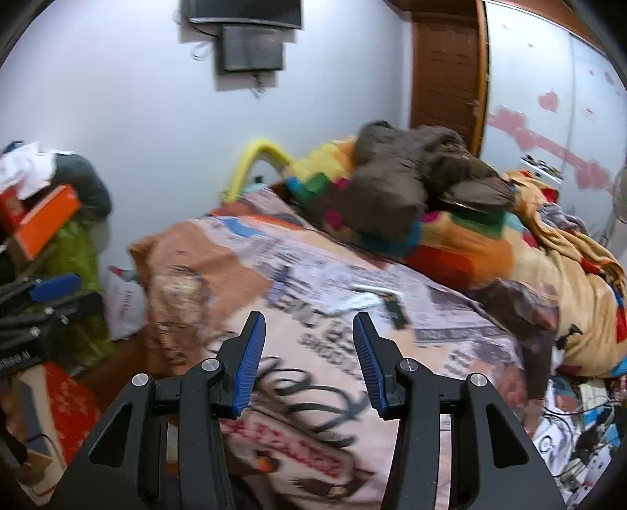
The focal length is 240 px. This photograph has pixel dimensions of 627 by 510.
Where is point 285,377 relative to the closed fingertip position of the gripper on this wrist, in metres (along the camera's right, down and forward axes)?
(-0.031, 0.130, 0.183)

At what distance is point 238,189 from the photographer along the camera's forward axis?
129.0 cm

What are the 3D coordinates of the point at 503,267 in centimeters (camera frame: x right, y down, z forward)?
(42.5, 1.7, 39.2)

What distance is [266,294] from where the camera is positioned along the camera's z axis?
1.444ft

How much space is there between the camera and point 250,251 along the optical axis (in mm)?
529

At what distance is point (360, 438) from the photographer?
23.6cm

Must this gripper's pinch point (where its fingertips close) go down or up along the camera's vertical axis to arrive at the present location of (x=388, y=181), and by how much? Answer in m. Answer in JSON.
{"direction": "up", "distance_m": 0.195}

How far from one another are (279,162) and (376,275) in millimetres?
1268

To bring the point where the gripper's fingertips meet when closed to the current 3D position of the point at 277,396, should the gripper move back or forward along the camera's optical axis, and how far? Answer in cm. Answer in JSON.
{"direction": "forward", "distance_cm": 16.8}

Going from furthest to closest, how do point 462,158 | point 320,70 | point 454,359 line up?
point 320,70 > point 462,158 > point 454,359

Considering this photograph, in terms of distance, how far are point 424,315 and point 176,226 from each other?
59.9cm

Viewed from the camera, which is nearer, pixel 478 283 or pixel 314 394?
pixel 314 394

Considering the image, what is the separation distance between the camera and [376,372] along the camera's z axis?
0.076 meters

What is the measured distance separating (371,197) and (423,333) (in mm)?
279

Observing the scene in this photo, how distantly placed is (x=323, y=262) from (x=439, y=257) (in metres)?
0.265

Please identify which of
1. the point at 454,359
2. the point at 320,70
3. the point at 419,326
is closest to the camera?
the point at 454,359

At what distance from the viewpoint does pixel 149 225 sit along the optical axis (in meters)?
1.075

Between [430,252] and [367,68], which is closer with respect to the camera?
[430,252]

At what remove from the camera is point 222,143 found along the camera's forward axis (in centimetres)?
116.5

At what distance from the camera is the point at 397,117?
2285 millimetres

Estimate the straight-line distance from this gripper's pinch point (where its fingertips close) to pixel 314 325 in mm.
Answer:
262

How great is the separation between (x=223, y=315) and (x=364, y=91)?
7.127ft

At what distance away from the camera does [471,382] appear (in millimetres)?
61

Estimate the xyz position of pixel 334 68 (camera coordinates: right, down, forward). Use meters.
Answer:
(0.217, -1.434, 1.389)

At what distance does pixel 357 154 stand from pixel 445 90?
2.257m

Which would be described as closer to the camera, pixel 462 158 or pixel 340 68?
pixel 462 158

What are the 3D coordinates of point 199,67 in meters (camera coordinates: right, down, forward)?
(-0.531, -0.957, 0.833)
